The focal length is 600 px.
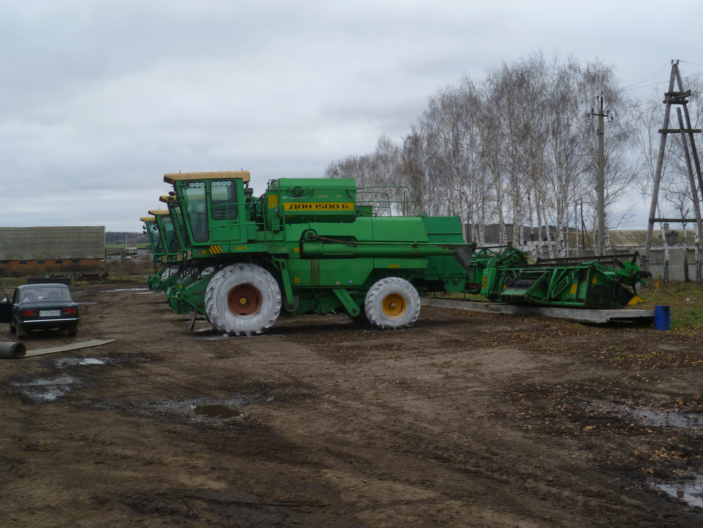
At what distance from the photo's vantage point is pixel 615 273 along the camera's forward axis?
14.5 metres

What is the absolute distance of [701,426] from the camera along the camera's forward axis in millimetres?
5691

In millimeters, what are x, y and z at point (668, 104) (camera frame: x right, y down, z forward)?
(12757, -6402, 23984)

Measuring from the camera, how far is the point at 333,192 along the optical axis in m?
14.3

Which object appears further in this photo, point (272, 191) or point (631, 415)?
point (272, 191)

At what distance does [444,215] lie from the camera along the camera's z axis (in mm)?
29922

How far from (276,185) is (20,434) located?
9.12 meters

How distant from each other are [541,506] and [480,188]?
31258 millimetres

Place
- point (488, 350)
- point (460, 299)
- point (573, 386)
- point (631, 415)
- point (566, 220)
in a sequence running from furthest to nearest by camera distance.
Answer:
point (566, 220)
point (460, 299)
point (488, 350)
point (573, 386)
point (631, 415)

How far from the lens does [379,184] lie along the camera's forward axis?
150 ft

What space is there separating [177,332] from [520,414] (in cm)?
1059

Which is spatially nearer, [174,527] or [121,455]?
[174,527]

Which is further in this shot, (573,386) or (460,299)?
(460,299)

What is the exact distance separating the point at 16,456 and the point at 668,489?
17.3ft

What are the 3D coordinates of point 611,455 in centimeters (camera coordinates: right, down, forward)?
(219, 160, 502)

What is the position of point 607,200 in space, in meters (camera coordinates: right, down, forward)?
(13.24, -3.26, 30.84)

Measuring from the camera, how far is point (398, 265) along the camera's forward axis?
47.9ft

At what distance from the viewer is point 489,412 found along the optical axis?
21.1 ft

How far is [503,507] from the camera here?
13.2 ft

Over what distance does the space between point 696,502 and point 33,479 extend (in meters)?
4.86

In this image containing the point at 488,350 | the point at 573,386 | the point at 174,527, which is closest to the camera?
the point at 174,527

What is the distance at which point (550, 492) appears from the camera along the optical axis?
4.27 meters

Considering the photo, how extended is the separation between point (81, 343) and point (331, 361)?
6142 mm
